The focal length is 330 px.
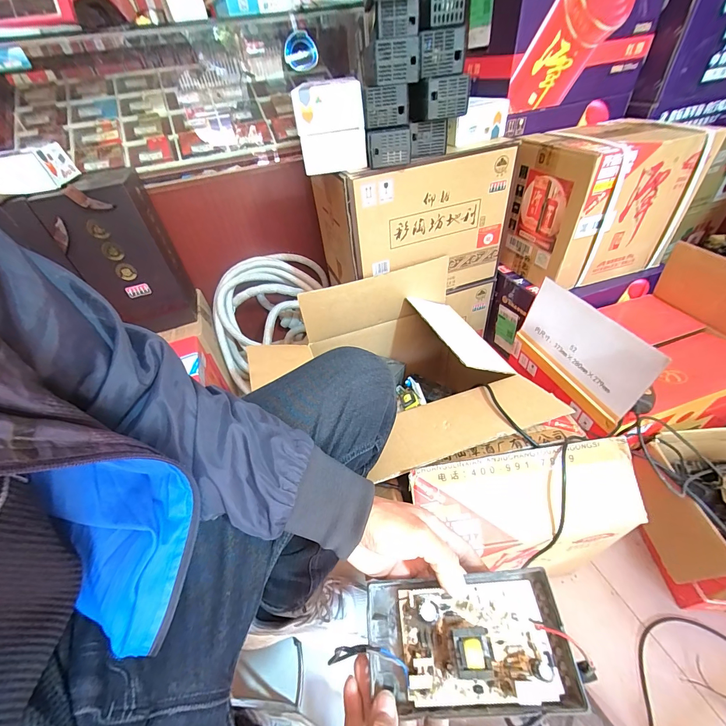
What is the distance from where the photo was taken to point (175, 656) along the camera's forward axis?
0.272 m

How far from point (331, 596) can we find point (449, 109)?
87.2 cm

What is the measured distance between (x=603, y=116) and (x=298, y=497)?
1.073 meters

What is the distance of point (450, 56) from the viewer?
0.557m

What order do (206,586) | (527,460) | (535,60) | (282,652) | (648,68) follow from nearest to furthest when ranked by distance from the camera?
(206,586) → (527,460) → (282,652) → (535,60) → (648,68)

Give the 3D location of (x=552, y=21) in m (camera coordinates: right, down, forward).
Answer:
(0.361, -0.653, 0.634)

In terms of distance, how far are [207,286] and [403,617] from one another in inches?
40.63

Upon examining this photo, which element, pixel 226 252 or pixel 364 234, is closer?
pixel 364 234

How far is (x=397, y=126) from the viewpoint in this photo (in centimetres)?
59.0

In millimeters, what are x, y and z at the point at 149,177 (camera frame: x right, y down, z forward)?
(-555, -482, 862)

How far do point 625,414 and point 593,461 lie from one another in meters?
0.164

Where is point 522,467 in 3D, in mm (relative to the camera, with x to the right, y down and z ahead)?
(224, 147, 466)

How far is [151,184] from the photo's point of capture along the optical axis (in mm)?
873

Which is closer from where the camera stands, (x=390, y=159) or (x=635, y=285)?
(x=390, y=159)

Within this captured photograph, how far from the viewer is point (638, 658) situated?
21.79 inches

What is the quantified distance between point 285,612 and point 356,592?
16.3 cm

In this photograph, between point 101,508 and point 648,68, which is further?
point 648,68

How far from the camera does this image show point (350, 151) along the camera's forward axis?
24.04 inches

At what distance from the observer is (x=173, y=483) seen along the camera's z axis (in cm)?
27.0

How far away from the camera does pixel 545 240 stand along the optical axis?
755mm

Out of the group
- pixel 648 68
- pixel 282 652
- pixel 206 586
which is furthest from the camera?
pixel 648 68

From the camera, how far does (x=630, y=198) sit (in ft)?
2.200

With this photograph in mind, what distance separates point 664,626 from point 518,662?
21.17 inches
